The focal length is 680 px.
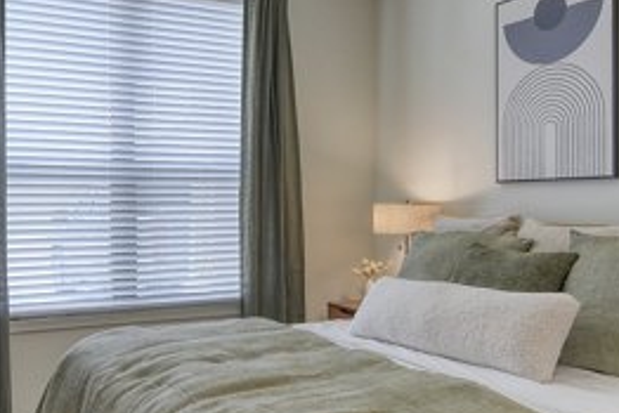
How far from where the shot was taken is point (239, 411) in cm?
162

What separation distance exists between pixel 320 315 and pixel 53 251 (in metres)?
1.71

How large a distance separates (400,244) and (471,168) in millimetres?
599

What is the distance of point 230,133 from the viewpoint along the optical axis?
3.93m

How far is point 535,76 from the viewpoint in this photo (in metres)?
3.45

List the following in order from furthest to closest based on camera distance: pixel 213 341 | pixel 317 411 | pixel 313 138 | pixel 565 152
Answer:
pixel 313 138
pixel 565 152
pixel 213 341
pixel 317 411

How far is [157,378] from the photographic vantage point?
1.93 m

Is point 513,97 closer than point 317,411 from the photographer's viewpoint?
No

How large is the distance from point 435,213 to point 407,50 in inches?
42.6

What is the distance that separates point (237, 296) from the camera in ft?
12.9

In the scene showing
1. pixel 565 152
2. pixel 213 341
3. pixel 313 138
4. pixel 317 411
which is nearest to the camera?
pixel 317 411

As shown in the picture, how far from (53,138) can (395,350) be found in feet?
6.60

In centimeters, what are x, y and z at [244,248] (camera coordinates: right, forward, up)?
(-38, 387, -24)

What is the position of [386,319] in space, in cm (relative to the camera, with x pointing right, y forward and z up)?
(26, 256, -41)

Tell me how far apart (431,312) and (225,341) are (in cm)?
71

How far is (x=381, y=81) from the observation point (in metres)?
4.45

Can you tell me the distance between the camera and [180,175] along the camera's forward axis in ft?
12.4

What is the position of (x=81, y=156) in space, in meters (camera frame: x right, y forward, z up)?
(-1.19, 3.42, 0.26)

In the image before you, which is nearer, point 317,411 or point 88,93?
point 317,411

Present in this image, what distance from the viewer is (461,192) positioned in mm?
3856

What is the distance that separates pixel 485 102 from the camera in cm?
373

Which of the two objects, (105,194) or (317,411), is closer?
(317,411)

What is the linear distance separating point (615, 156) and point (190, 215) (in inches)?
82.1
